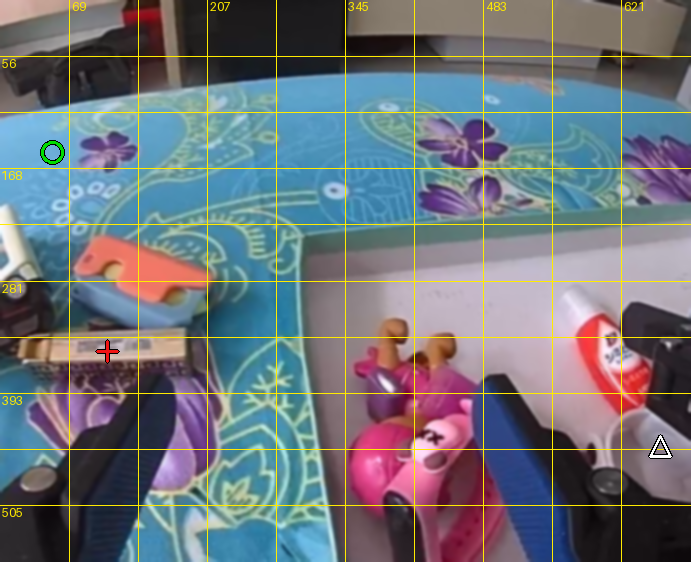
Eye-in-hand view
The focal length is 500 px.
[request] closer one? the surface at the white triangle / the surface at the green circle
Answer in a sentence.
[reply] The surface at the white triangle and the surface at the green circle differ in depth, and the closer of them is the surface at the white triangle.
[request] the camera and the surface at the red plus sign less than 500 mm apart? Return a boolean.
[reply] true
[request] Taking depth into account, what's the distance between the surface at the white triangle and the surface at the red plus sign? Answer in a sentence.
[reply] Between the surface at the white triangle and the surface at the red plus sign, the distance is 249 mm.
